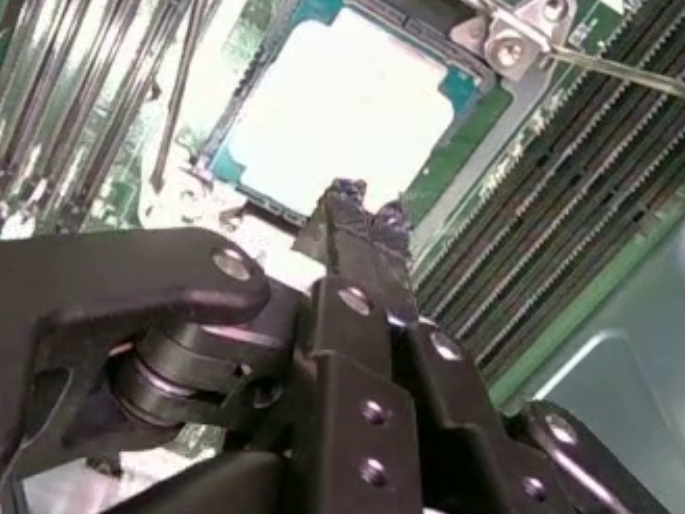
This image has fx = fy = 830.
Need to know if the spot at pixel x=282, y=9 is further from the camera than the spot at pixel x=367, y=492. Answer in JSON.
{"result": true}
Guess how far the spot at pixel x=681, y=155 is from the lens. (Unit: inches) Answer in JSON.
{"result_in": 8.2}
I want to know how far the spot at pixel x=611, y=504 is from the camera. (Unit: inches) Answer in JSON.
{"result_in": 4.2}
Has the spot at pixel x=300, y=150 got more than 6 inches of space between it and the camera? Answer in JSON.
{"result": true}
